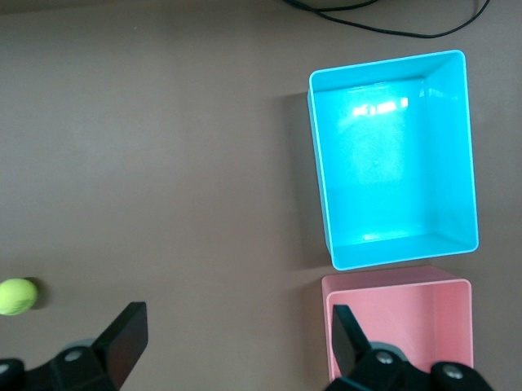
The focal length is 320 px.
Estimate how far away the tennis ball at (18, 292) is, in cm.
56.9
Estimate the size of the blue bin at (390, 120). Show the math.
Actual size ≈ 31.9 cm
Opposite edges: (384, 61), (409, 259)
Size in pixels = √((409 − 384)² + (259 − 61)²) = 200 px
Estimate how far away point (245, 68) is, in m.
0.572
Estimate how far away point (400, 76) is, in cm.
55.5
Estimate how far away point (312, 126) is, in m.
0.543
